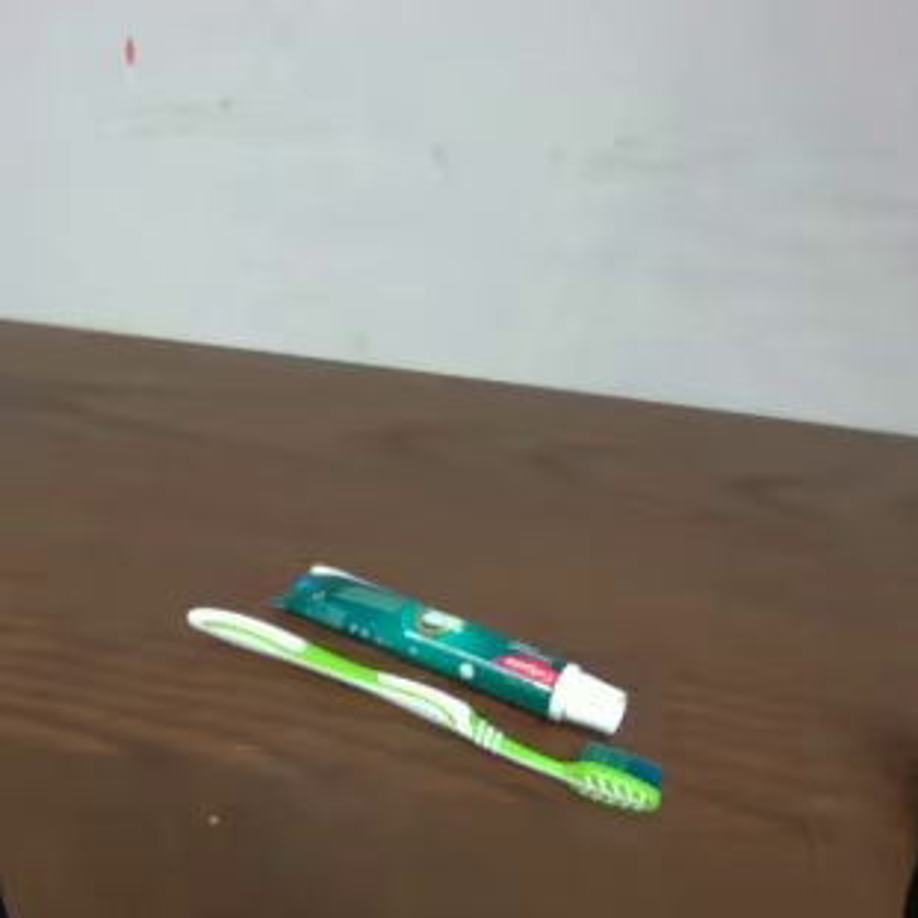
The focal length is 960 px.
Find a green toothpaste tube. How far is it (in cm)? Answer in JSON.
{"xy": [500, 665], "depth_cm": 35.1}
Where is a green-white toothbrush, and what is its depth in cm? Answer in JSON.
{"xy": [612, 777], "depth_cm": 32.4}
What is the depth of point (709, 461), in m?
0.556
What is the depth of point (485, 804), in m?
0.318
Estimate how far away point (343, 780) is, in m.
0.320
